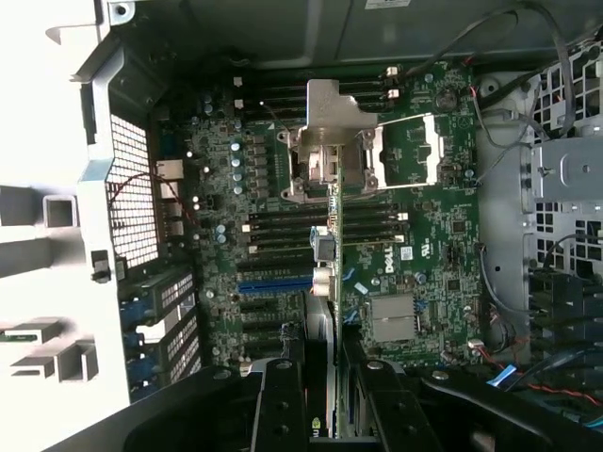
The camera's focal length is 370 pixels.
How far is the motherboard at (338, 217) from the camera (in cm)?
36.1
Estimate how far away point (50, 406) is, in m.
0.393
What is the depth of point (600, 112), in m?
0.292
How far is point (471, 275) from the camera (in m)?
0.372
